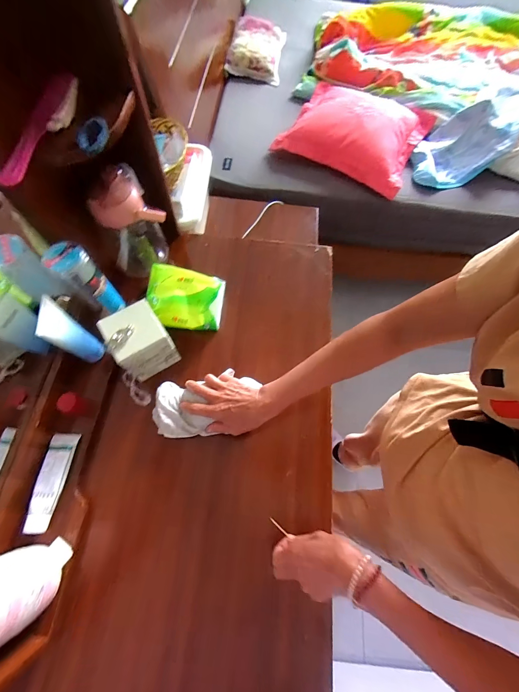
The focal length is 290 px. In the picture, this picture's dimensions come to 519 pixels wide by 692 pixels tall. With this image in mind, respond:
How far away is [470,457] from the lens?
12.02 inches

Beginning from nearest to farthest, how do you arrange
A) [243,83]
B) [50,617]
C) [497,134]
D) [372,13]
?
[50,617], [497,134], [243,83], [372,13]

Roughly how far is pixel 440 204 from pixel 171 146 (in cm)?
95.0

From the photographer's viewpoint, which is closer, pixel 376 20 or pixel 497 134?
pixel 497 134

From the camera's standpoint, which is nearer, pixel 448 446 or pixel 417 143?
pixel 448 446

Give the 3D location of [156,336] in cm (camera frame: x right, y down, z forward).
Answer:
(-16.2, -1.5, 44.7)

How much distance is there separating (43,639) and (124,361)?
0.36 meters

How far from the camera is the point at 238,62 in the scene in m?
1.26

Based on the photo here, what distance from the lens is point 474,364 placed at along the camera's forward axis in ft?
0.91

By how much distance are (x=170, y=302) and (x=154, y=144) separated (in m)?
0.26

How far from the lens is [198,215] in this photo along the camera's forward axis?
0.93 metres

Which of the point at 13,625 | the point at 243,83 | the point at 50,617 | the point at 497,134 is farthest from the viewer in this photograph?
the point at 243,83

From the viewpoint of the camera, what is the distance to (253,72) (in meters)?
1.27

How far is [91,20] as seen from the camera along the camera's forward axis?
1.100ft

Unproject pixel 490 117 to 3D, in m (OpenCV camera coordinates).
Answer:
(0.825, -0.815, 1.018)

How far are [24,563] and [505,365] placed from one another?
582 millimetres

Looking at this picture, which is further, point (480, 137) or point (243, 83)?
point (243, 83)

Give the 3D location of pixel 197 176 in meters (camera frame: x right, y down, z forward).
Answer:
(-0.176, -0.480, 0.807)

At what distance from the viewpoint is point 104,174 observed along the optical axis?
0.44 meters

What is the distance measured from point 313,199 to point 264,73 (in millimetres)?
717

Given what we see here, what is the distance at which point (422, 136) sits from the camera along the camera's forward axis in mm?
1121

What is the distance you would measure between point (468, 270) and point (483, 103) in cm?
127.2

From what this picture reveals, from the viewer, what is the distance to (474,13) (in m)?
1.52
